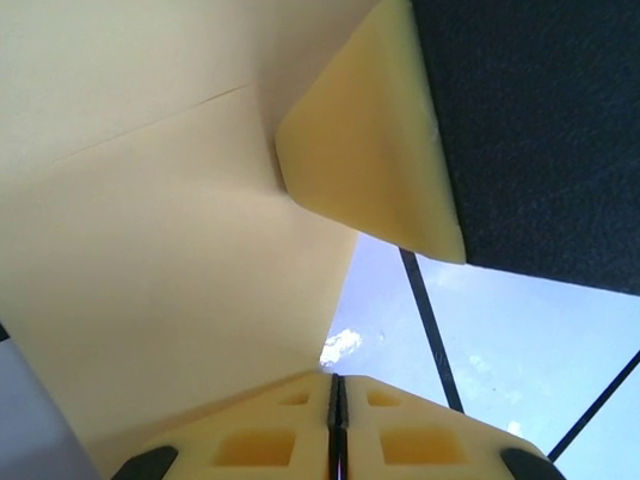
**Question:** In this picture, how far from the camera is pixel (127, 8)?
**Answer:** 0.075 metres

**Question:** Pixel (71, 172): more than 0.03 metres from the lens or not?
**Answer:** yes

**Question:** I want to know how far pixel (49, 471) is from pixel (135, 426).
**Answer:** 0.013 metres

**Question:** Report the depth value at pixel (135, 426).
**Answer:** 0.078 metres

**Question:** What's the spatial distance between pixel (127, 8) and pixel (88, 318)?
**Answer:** 0.050 metres

